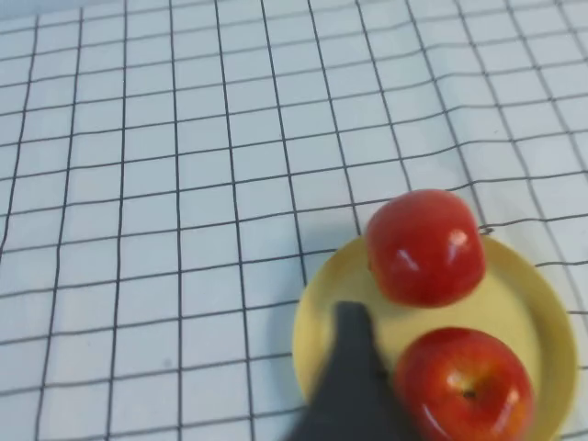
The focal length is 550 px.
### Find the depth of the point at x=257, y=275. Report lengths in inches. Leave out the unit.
16.8

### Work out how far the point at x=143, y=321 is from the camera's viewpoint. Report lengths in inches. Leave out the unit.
16.3

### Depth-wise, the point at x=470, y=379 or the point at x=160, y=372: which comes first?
point at x=470, y=379

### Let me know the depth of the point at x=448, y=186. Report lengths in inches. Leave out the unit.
17.8

